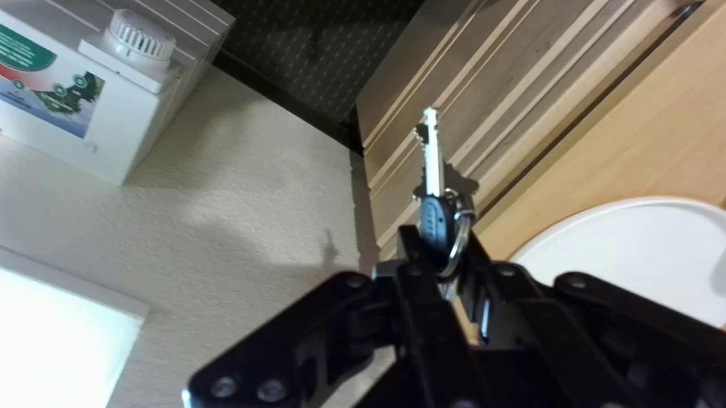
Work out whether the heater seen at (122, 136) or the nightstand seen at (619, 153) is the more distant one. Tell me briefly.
I'd go with the heater.
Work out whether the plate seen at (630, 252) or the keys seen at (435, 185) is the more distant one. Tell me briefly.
I'd go with the plate.
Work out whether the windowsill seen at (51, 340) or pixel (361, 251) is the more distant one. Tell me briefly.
I'd go with pixel (361, 251).
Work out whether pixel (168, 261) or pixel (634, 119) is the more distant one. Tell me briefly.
I'd go with pixel (168, 261).
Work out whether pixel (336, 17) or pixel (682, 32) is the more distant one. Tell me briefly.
I'd go with pixel (336, 17).
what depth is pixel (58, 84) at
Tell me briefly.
42.3 centimeters from the camera.
